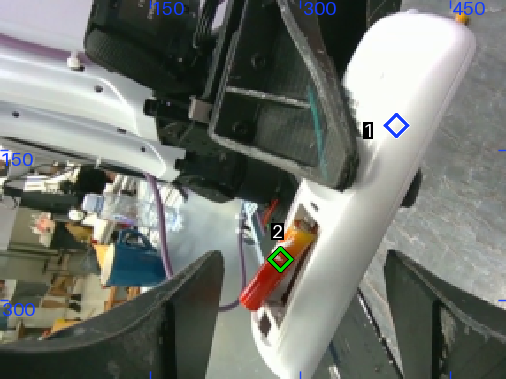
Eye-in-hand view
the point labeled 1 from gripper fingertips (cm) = 6
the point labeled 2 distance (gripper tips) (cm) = 1
